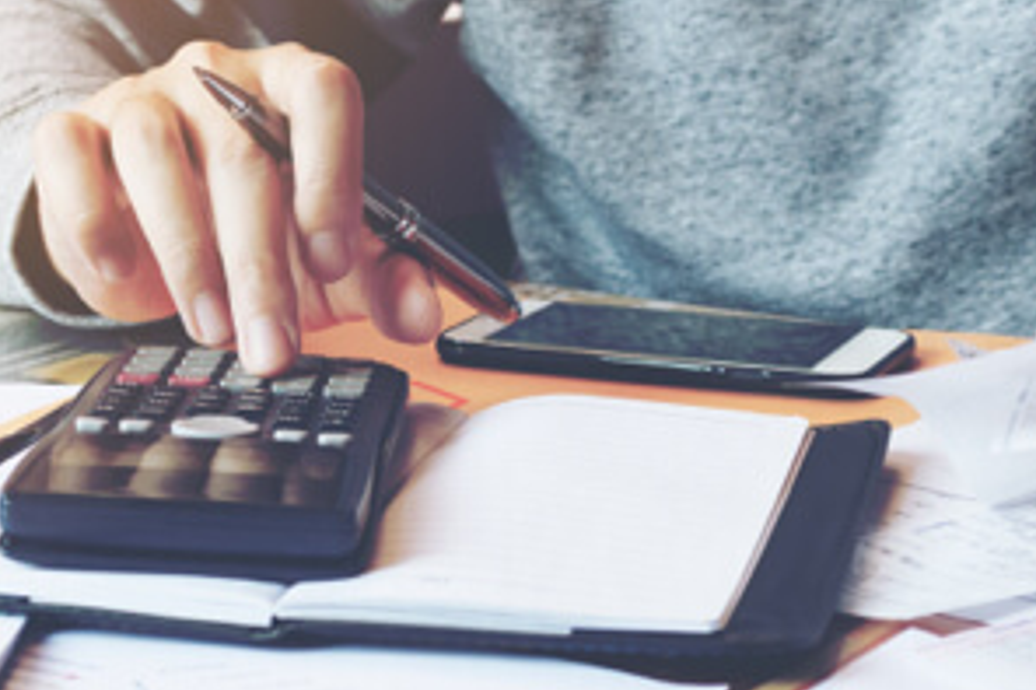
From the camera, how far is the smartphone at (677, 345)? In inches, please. The camera is 27.1 in from the smartphone at (677, 345).
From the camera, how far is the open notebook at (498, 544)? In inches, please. The camera is 19.6 in from the open notebook at (498, 544).
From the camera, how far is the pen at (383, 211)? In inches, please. The camera is 25.8 in from the pen at (383, 211).
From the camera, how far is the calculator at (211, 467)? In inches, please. The camera is 20.2 in from the calculator at (211, 467).
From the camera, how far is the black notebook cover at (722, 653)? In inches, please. The camera is 18.3 in from the black notebook cover at (722, 653).
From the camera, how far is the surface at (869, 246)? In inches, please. The camera is 34.4 in from the surface at (869, 246).
